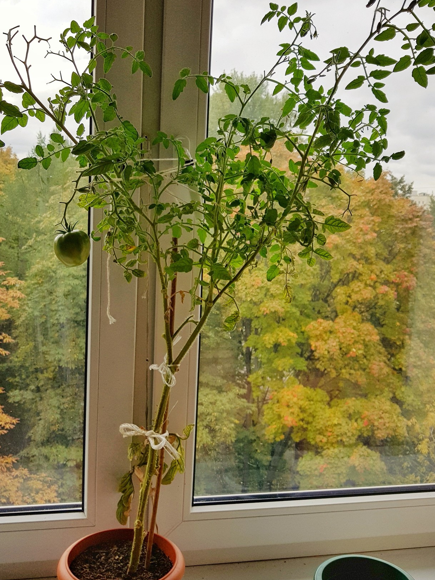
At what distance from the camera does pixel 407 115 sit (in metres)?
1.16

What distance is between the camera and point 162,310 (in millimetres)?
1032

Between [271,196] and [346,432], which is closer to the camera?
[271,196]

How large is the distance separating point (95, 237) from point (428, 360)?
0.81 m

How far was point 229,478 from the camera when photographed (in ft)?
3.78

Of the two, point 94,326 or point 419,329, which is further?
point 419,329

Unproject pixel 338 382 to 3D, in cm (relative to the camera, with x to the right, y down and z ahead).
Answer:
(26, 20, 118)

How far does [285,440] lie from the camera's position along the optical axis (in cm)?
117

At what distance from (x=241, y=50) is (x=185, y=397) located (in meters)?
0.67

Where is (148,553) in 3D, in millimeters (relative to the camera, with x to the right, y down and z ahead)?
(-111, 420, 875)

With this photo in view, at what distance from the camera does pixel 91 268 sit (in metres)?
1.00

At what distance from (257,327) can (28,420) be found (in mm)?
483

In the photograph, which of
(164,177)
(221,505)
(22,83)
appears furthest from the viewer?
(221,505)

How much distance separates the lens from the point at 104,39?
2.54 ft

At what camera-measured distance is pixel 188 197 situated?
0.98 meters

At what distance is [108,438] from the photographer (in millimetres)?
1041

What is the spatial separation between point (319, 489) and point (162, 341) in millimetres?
502

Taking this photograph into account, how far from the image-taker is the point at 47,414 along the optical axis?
41.1 inches

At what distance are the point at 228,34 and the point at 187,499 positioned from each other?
35.5 inches

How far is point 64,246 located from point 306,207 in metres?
0.34

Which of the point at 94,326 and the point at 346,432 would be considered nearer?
the point at 94,326

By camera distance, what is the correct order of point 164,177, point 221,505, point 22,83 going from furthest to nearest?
1. point 221,505
2. point 164,177
3. point 22,83

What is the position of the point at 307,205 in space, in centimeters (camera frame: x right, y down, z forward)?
(12, -12, 75)
